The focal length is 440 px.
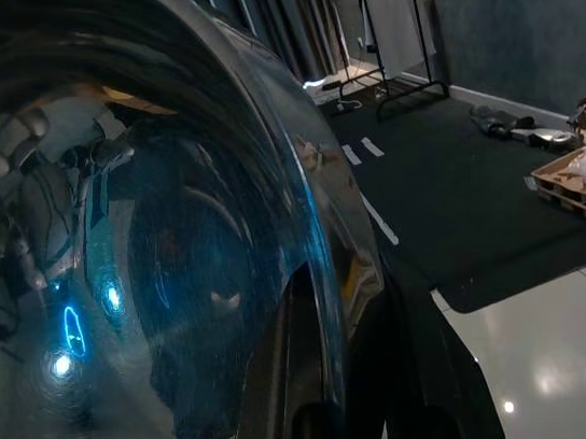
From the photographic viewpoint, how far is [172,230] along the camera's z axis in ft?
0.431

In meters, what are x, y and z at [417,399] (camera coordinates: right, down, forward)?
(0.019, 0.027, 0.066)

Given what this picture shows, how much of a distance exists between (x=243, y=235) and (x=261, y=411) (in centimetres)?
5.6

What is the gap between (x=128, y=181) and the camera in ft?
0.449

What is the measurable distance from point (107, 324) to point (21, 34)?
9.1cm

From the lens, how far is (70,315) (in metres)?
0.152

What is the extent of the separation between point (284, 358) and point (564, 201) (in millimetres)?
1557

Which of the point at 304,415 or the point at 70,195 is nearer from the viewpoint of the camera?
the point at 304,415

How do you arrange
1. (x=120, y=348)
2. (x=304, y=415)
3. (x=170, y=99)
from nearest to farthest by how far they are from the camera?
(x=304, y=415) → (x=170, y=99) → (x=120, y=348)

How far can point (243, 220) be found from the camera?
4.51 inches

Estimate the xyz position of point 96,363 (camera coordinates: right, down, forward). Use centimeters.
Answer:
(-6.6, 4.9, 14.9)

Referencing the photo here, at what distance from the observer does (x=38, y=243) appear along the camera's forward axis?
0.501ft

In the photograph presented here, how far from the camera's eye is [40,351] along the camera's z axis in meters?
0.155

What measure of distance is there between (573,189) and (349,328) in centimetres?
150.4

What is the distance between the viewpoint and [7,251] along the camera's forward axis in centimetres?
15.4

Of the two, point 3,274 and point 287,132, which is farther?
point 3,274

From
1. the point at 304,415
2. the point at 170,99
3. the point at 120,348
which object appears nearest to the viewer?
the point at 304,415

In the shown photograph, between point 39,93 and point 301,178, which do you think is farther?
point 39,93

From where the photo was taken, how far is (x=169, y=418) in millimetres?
135

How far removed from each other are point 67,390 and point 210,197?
0.297 feet

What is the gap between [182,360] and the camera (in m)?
0.134

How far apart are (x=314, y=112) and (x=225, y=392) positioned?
0.085 m

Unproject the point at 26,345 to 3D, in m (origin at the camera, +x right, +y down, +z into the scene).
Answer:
(-0.094, 0.045, 0.155)
